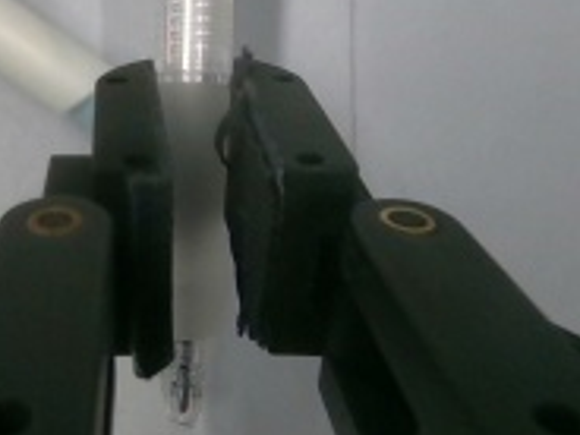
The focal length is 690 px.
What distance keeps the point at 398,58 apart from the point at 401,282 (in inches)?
2.44

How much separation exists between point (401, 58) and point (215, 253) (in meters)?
0.050

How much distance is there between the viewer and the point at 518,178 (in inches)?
4.97

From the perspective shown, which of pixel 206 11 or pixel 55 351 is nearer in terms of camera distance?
pixel 55 351

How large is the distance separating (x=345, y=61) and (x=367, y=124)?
12 millimetres

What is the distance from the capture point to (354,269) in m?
0.082

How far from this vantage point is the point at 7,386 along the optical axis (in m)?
0.055

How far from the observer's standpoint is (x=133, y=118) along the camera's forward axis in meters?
0.092

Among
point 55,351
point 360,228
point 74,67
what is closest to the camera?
point 55,351

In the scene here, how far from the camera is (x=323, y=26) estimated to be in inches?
4.91

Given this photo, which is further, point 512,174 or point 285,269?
point 512,174

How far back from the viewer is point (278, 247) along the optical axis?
8.5 centimetres

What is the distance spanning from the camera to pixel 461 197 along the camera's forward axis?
0.415 ft

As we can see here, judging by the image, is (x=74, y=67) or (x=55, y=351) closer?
(x=55, y=351)

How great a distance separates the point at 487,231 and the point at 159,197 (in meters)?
0.067

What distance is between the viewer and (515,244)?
127 millimetres

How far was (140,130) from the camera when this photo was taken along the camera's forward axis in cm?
8.9

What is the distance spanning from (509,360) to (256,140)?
40 mm

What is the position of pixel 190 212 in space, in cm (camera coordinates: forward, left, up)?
(10.3, 1.5, 0.1)

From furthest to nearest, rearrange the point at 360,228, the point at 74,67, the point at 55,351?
the point at 74,67 > the point at 360,228 > the point at 55,351

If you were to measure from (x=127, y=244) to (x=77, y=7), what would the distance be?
0.064m

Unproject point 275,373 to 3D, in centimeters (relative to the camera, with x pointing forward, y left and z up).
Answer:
(12.7, 0.3, -2.8)

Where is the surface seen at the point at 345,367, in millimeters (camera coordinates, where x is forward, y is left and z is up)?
(87, -6, -18)
